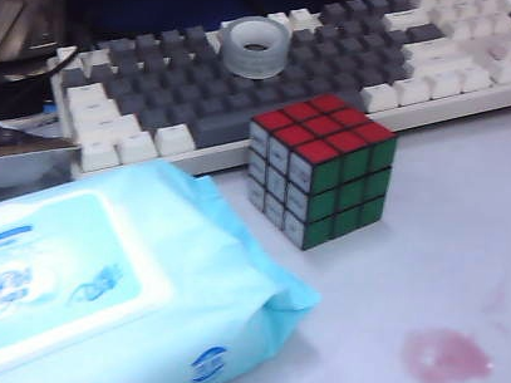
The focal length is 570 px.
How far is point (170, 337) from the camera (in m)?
0.21
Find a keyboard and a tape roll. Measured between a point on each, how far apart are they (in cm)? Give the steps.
Keyboard: pixel (445, 53), depth ≈ 41.7 cm
Tape roll: pixel (255, 47), depth ≈ 41.4 cm
Difference across the image ≈ 13.8 cm
Depth difference = 41.7 - 41.4 = 0.3 cm
Total distance = sqrt(difference across the image^2 + depth difference^2) = sqrt(13.8^2 + 0.3^2) = 13.8 cm
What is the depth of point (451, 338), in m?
0.26
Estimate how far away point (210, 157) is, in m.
0.35
